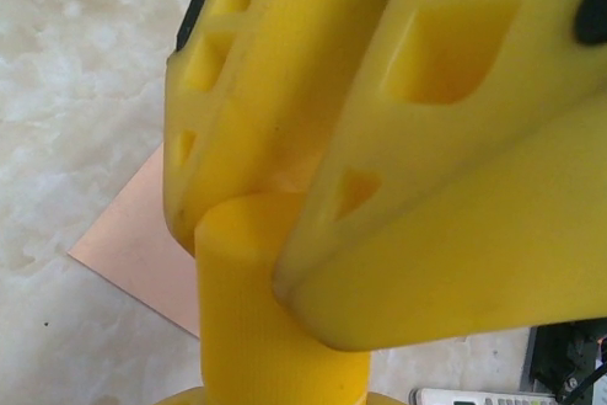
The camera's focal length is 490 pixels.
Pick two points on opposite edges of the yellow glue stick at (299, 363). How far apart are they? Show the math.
Actual size ≈ 2.4 cm
Edge pixels: (203, 369), (369, 360)
Apparent size = sqrt((369 - 203)^2 + (369 - 360)^2) = 166 px
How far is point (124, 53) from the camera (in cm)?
37.8
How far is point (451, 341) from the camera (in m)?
0.41
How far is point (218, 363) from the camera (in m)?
0.07
